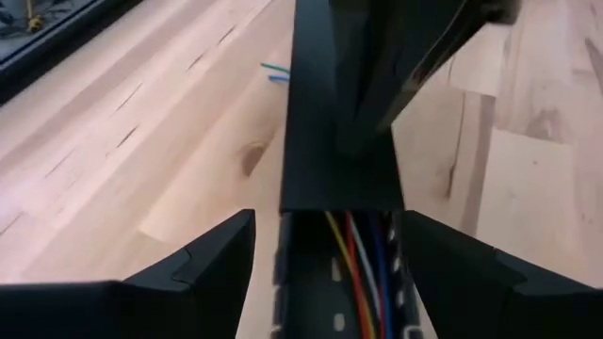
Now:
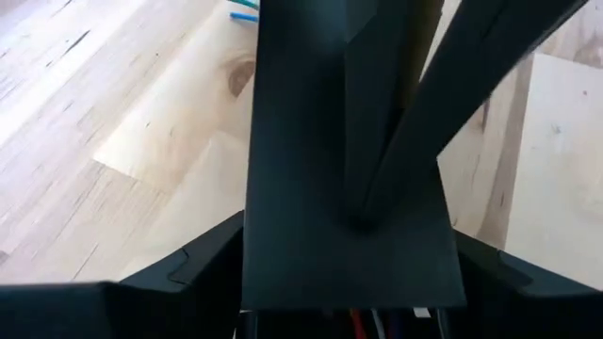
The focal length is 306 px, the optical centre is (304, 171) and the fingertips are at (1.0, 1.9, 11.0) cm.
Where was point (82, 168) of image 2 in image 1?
[128, 239]
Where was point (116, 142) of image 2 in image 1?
[154, 217]
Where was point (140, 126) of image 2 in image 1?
[173, 204]
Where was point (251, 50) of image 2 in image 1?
[260, 137]
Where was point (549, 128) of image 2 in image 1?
[505, 192]
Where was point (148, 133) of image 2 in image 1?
[179, 208]
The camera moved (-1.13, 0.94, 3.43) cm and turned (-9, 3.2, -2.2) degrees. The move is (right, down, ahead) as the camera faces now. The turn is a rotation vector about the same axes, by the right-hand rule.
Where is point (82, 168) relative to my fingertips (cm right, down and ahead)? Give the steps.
In image 1: (128, 239)
Lens distortion: small
With the camera's turn undone = (128, 239) rotated by (9, -3.2, 2.2) degrees = (107, 184)
Disparity in x = 107 − 82 = 25 px
Pixels from centre = 107 − 304 = -197 px
Depth = (focal length × move right − pixels from centre × move ahead) / disparity = (306 × (-1.13) − (-197) × 3.43) / 25 = (-345.78 − (-675.71)) / 25 = 329.93 / 25 = 13.2 cm
Right of the camera = (x − centre x) × depth / focal length = (82 − 304) × 13.2 / 306 = -9.6 cm
Down from the camera = (y − centre y) × depth / focal length = (168 − 171) × 13.2 / 306 = -0.1 cm
From the fingertips = (right, down, depth) − fingertips = (-9.6, -0.1, 13.2) − (1.0, 1.9, 11.0) = (-10.6, -2.0, 2.2) cm
Between the fingers? no
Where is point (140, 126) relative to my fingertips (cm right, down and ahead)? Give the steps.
In image 1: (173, 204)
Lens distortion: small
With the camera's turn undone = (173, 204) rotated by (9, -3.2, 2.2) degrees = (152, 151)
Disparity in y = 151 − 126 = 25 px
Pixels from centre = 151 − 171 = -20 px
Depth = (focal length × move down − pixels from centre × move ahead) / disparity = (306 × 0.94 − (-20) × 3.43) / 25 = (287.64 − (-68.6)) / 25 = 356.24 / 25 = 14.2 cm
Right of the camera = (x − centre x) × depth / focal length = (140 − 304) × 14.2 / 306 = -7.6 cm
Down from the camera = (y − centre y) × depth / focal length = (126 − 171) × 14.2 / 306 = -2.1 cm
From the fingertips = (right, down, depth) − fingertips = (-7.6, -2.1, 14.2) − (1.0, 1.9, 11.0) = (-8.6, -4.0, 3.2) cm
Between the fingers? no
